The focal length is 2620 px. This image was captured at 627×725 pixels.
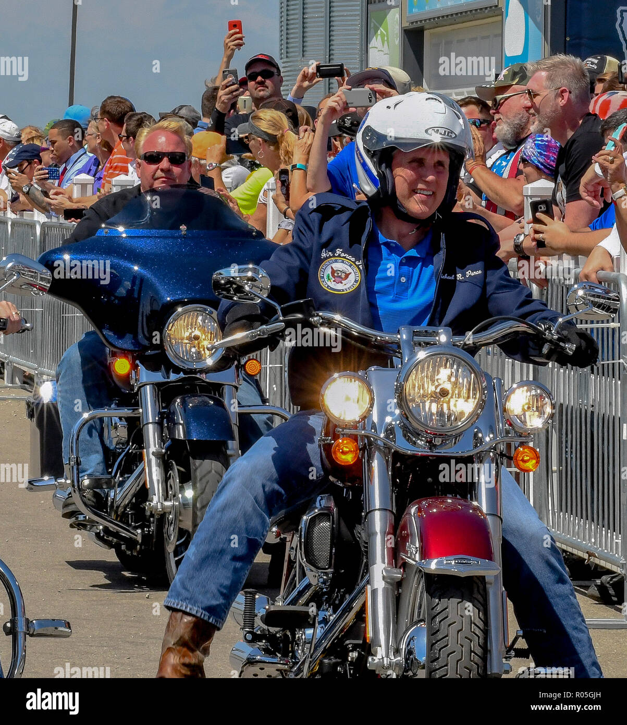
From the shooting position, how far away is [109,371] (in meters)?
11.9

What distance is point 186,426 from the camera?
10.3 metres

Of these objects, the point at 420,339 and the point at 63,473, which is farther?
the point at 63,473

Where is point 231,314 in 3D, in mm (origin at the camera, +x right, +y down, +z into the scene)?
(-231, -134, 7379)

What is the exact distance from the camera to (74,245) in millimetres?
11062

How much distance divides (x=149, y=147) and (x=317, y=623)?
19.5 feet

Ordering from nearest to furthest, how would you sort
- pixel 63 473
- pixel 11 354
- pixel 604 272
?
pixel 604 272 → pixel 63 473 → pixel 11 354

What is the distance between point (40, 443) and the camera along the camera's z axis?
13.1 meters

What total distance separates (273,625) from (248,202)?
11.2 meters

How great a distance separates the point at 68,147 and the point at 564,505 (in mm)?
13569

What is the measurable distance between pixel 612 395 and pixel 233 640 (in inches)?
85.3

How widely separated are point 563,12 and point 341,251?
818 inches

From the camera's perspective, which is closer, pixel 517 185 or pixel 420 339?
pixel 420 339

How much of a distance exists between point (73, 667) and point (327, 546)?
2.58 metres

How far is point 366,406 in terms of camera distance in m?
6.50

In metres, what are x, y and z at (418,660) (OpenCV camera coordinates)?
(0.25, 0.69, 6.09)

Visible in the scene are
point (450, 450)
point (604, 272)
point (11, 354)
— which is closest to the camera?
point (450, 450)

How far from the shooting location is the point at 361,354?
7504 millimetres

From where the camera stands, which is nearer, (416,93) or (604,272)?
(416,93)

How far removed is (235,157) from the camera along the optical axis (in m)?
22.3

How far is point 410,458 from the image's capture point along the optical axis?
262 inches

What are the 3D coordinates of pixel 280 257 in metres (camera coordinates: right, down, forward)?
(-0.10, -0.31, 7.60)

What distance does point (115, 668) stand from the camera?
30.5ft
